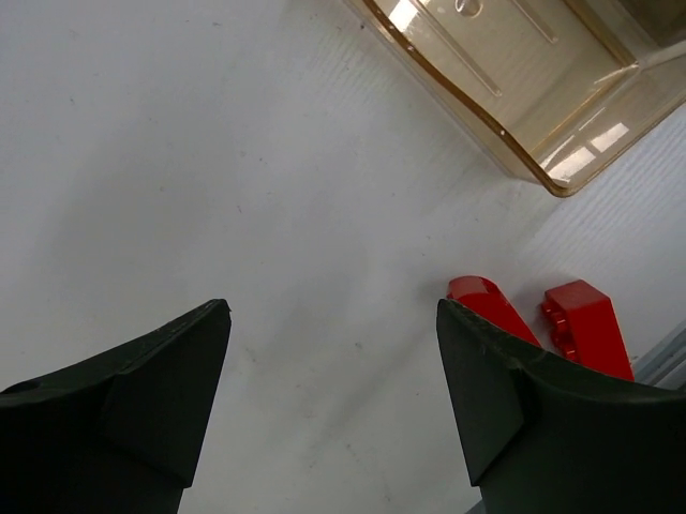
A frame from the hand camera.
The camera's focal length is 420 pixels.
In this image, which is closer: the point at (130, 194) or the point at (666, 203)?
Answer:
The point at (666, 203).
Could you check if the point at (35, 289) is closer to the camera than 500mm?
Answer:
Yes.
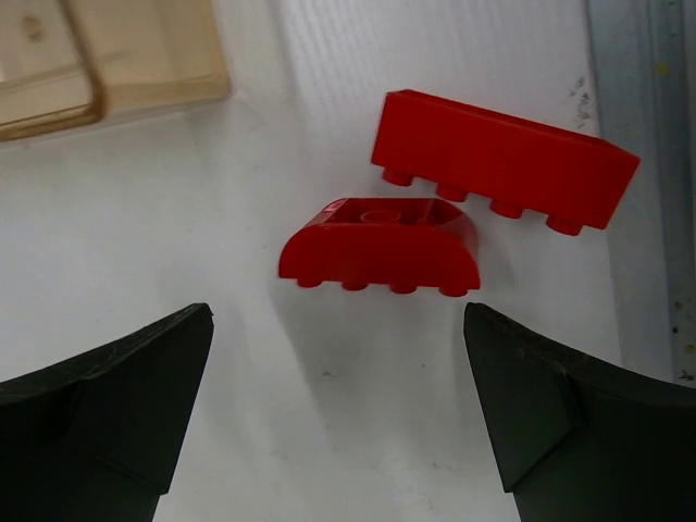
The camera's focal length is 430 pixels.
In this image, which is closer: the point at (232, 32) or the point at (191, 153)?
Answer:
The point at (232, 32).
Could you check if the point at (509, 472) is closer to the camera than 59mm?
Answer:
No.
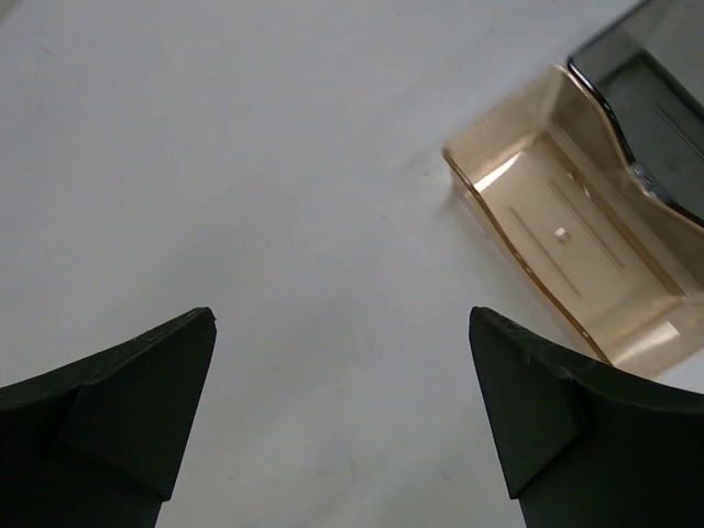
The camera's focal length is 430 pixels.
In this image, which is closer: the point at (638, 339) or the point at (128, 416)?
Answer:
The point at (128, 416).
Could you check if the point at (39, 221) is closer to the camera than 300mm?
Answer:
No.
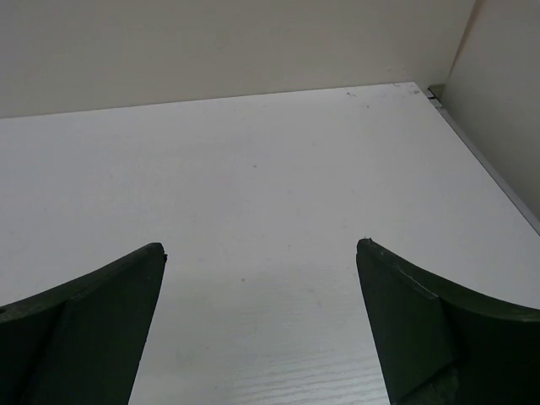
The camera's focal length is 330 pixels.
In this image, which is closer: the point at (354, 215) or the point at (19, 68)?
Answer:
The point at (354, 215).
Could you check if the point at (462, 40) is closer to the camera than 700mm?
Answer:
Yes.
